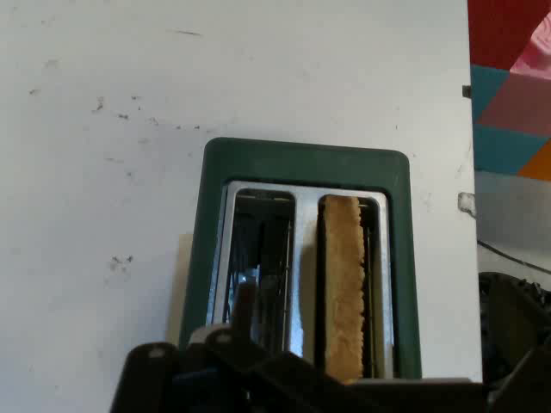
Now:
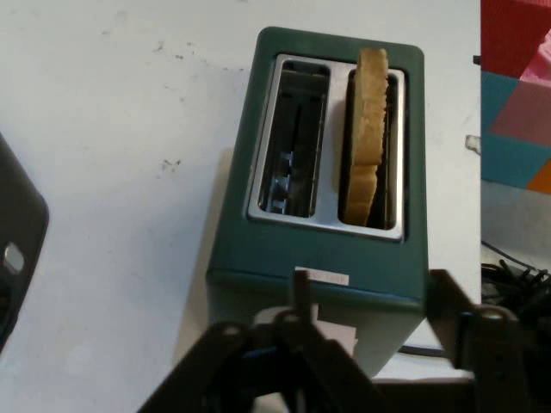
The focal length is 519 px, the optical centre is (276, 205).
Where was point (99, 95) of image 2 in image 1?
[31, 177]
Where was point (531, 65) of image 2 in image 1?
[523, 55]
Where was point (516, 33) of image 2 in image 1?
[507, 24]
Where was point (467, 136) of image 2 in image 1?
[460, 194]
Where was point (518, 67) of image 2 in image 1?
[508, 59]
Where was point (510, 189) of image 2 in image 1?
[500, 176]
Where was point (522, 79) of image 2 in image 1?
[512, 70]
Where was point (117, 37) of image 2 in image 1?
[48, 96]
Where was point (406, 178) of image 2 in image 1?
[397, 358]
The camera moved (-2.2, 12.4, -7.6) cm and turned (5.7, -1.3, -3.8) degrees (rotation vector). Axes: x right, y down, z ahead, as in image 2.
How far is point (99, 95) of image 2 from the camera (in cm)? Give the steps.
Same point in image 1: (31, 177)
Lens distortion: small
With the camera's turn undone = (31, 177) rotated by (-5.7, 1.3, 3.8) degrees = (46, 213)
Disparity in y = 213 - 95 = 118 px
Pixels from centre = 213 - 205 = 8 px
Depth = (focal length · move down - pixels from centre · move ahead) / disparity = (519 · 12.4 - 8 · (-7.6)) / 118 = (6435.6 - (-60.8)) / 118 = 6496.4 / 118 = 55.1 cm
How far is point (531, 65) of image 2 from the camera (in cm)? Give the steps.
Same point in image 1: (523, 55)
Lens distortion: small
With the camera's turn undone = (523, 55) rotated by (-5.7, 1.3, 3.8) degrees = (540, 125)
Disparity in y = 125 - 65 = 60 px
Pixels from centre = 125 - 205 = -80 px
Depth = (focal length · move down - pixels from centre · move ahead) / disparity = (519 · 12.4 - (-80) · (-7.6)) / 60 = (6435.6 - 608) / 60 = 5827.6 / 60 = 97.1 cm
